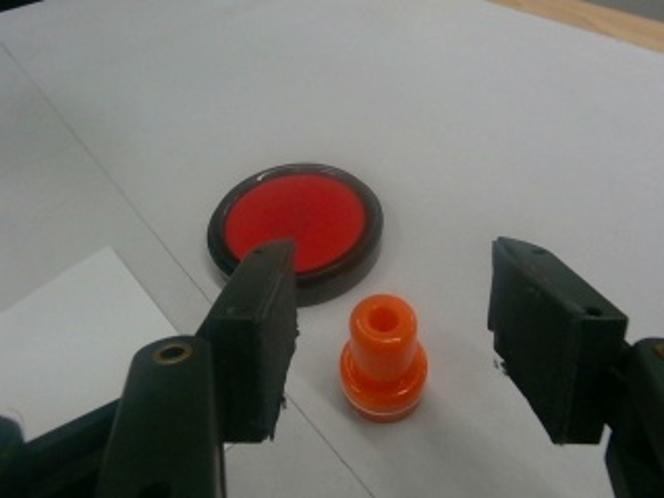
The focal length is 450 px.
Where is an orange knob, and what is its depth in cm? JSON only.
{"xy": [382, 360], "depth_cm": 11.8}
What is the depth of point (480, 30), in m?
0.31
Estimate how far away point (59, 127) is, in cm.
25.7
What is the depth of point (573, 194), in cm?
19.6
